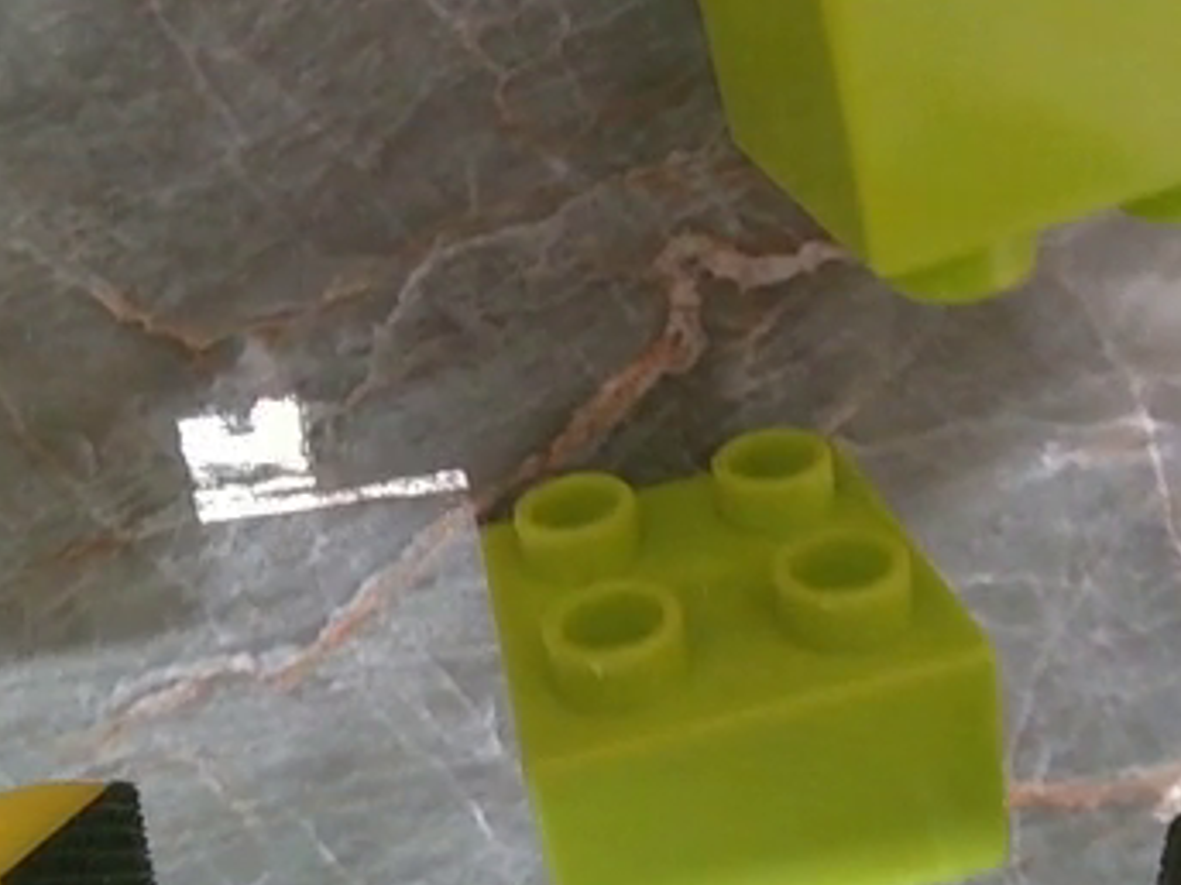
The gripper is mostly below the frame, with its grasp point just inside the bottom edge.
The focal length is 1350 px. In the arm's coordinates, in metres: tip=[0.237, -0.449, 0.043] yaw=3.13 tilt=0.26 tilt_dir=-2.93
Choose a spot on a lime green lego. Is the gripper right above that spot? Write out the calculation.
Lime green lego: at (746, 680)
Where the gripper would land: (652, 849)
Error right in the image ≈ 0.006 m
Error up in the image ≈ 0.014 m
Image right, in the arm's axes = (cos(yaw), sin(yaw)) = (cos(3.13), sin(3.13)) = (-1.000, 0.012)
Image up, in the arm's axes = (-sin(yaw), cos(yaw)) = (-0.012, -1.000)
Move = error right * image right + error up * image up = 0.006 * (-1.000, 0.012) + 0.014 * (-0.012, -1.000) = (-0.006, -0.014) m
New position = tip + move = (0.237, -0.449) + (-0.006, -0.014) = (0.231, -0.463) m
Length of the move = sqrt((-0.006)^2 + (-0.014)^2) = 0.015 m
Lined up (within 0.02 m)? 0.015 < 0.02, so yes
